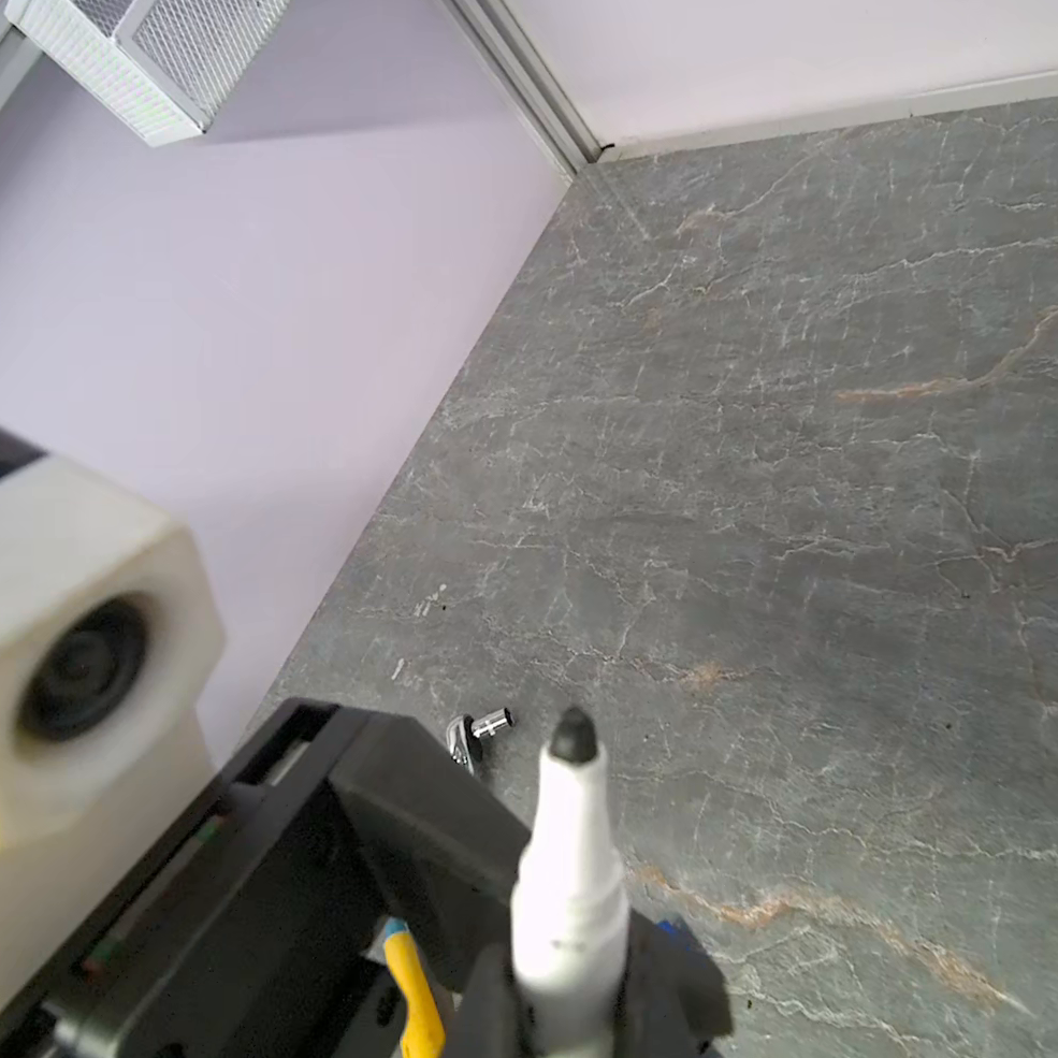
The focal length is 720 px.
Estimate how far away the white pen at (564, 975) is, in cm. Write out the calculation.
Physical span: about 1.2 cm
Endpoints: (513, 975), (623, 975)
Span in pixels = 623 - 513 = 110 px
Distance = focal length * physical span / span in pixels = 720 * 1.2 / 110 = 7.9 cm
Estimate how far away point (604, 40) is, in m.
0.623
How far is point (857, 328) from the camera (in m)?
0.421
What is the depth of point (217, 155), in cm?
57.7
